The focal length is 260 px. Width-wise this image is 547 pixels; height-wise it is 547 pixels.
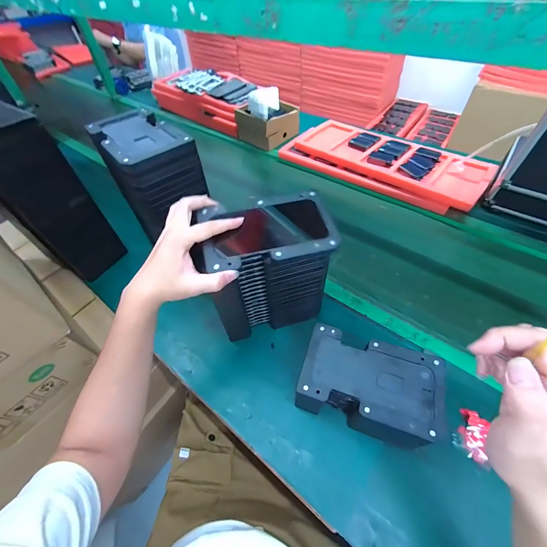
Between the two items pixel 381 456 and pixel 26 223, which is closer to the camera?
pixel 381 456

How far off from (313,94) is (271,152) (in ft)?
4.479

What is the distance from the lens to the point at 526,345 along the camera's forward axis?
194 millimetres

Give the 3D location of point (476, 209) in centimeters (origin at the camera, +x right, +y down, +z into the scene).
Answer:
(55.9, -17.6, 72.2)

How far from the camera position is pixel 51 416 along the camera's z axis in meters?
0.476

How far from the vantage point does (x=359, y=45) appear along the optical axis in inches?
11.19

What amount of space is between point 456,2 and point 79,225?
0.654m

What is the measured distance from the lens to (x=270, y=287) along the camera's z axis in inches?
16.44

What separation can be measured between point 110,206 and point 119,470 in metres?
1.404

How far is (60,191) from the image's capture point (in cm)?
48.2

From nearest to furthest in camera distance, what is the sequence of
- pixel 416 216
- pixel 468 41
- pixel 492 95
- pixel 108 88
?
pixel 468 41, pixel 416 216, pixel 492 95, pixel 108 88

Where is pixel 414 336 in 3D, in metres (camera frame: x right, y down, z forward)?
(0.267, 0.120, 0.497)

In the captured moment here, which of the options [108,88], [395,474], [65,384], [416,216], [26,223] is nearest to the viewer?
[395,474]

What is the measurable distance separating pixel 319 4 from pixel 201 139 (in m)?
0.831

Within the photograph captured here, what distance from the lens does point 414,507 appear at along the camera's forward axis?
0.342 metres

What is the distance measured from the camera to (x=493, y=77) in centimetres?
131.1

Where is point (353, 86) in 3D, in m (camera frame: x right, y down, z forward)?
(0.546, -1.271, 1.788)

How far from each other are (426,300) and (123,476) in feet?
1.943

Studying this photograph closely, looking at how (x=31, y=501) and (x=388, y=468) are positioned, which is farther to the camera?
(x=388, y=468)

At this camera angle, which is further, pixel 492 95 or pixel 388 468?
pixel 492 95

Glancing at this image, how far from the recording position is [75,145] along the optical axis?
1252 mm

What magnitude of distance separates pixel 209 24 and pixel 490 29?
0.357 metres

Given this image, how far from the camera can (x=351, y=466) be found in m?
0.380
